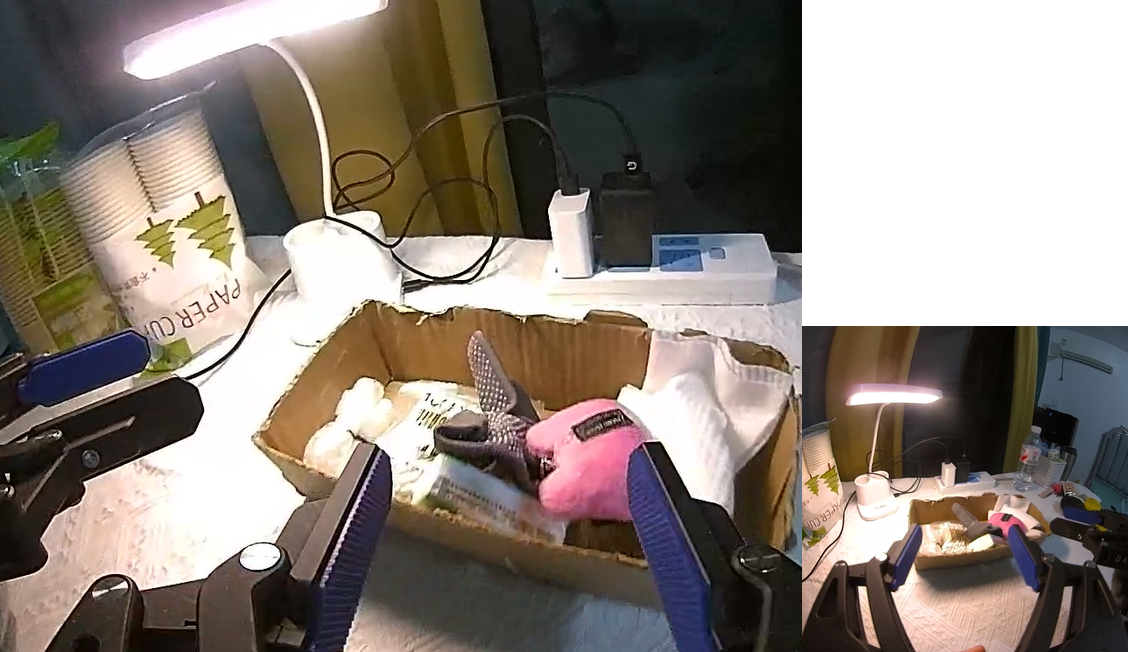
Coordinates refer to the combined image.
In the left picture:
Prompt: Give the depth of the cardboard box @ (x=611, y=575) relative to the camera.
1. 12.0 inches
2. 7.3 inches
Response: 2.

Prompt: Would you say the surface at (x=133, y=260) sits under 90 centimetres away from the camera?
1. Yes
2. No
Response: 1.

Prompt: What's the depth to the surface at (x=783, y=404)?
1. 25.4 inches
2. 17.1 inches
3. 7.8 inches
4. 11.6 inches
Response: 3.

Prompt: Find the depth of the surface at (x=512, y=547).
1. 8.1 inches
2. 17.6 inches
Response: 1.

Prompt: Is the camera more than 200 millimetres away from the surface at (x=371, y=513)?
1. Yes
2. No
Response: 2.

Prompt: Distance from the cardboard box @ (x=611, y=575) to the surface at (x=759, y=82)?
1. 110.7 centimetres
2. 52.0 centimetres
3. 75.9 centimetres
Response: 3.

